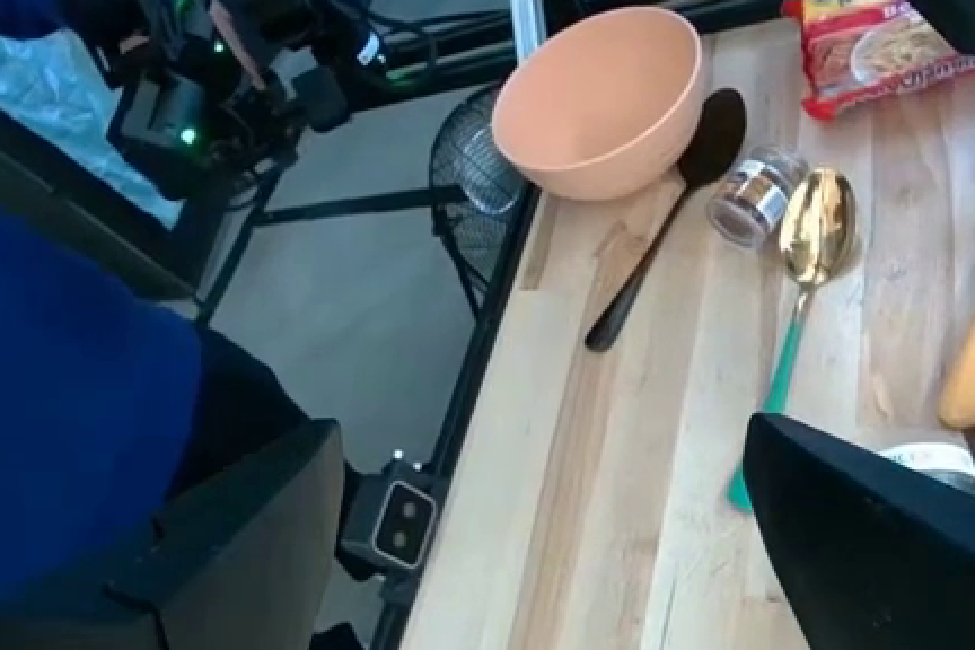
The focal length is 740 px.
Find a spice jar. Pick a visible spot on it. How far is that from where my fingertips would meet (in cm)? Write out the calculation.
Where the fingertips would meet: at (561, 455), depth ≈ 10.9 cm
Spice jar: at (757, 188), depth ≈ 42.7 cm
Forward = object depth - fingertip depth = 42.7 - 10.9 = 31.8 cm
Right of the fingertips ≈ 14.5 cm
Down from the fingertips ≈ -10.1 cm
Total distance = sqrt(forward^2 + right^2 + down^2) = sqrt(31.8^2 + 14.5^2 + (-10.1)^2) = 36.4 cm
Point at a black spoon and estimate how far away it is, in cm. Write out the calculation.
Position in the image: (712, 152)
Edges: (609, 348), (739, 92)
Size in pixels = sqrt((739 - 609)^2 + (348 - 92)^2) = 287 px
True size ≈ 19.7 cm
Depth = focal length * true size / size in pixels = 740 * 19.7 / 287 = 50.8 cm
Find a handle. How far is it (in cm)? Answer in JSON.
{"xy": [969, 391], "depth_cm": 34.4}
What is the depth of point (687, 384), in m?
0.426
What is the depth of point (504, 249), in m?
0.560
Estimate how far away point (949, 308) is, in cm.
37.6
